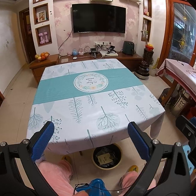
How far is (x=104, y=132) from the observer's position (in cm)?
33.4

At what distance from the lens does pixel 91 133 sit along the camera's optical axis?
328 millimetres

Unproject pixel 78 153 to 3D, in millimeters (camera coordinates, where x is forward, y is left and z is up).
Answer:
(887, 206, -616)

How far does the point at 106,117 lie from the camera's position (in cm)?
37.6

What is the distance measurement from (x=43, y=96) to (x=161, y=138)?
1.41 meters

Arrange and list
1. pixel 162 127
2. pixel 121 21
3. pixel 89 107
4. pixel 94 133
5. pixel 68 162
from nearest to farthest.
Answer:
pixel 94 133 < pixel 89 107 < pixel 68 162 < pixel 162 127 < pixel 121 21

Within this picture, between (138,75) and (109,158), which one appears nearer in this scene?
(109,158)

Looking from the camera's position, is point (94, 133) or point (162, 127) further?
point (162, 127)

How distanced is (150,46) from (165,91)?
116.5 cm

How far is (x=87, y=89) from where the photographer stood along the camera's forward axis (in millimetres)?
505

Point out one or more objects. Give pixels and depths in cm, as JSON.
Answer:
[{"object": "round waste bin", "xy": [107, 156], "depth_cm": 73.6}, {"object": "table", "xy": [93, 105], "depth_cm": 42.0}, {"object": "TV cabinet", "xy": [93, 57], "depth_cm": 160.8}]

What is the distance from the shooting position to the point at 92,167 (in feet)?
2.53

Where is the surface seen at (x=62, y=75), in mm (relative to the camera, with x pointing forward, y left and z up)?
(594, 243, 151)

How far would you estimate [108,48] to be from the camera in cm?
166.0

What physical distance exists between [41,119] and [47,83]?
27.2 centimetres

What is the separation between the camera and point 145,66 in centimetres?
171.3

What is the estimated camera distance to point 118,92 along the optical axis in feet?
1.61

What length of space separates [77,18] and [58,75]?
1.41 metres
